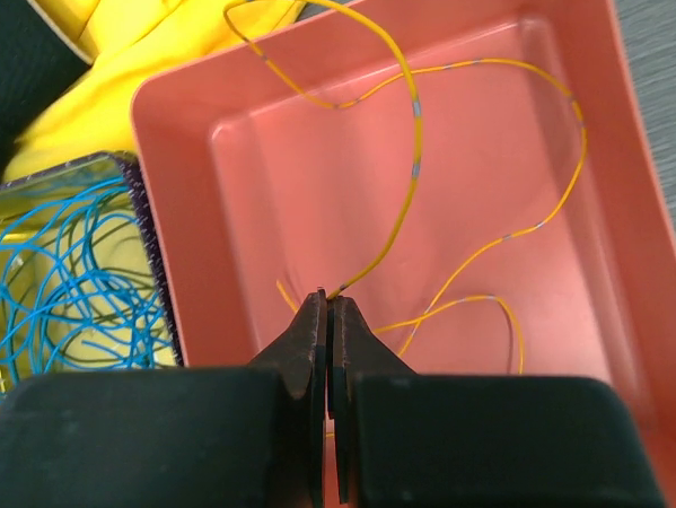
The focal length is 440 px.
Input: Where along the depth axis is point [463, 182], counting from the camera? No need to be exact.
Output: 0.21 metres
Input: Estimate the distance from the camera to point [290, 229]. No need to be exact.
Output: 0.23 metres
Input: Need depth of point [567, 330] from the camera. No need to be exact.
Output: 0.20 metres
Input: does point [301, 458] sit closer to the lens than point [301, 298] does
(Y/N)
Output: Y
Input: what depth is point [358, 347] at
No need to be exact.
Output: 0.10 metres
Input: Compute the norm of the vector from point [301, 458] to point [301, 298]. No need to be exact.
Output: 0.18 metres
Input: Give me the range from the camera to point [356, 106]. No need to be exact.
Output: 0.22 metres
Input: How far is point [356, 106] located from point [463, 182]? No need to be exact.
Output: 0.06 metres
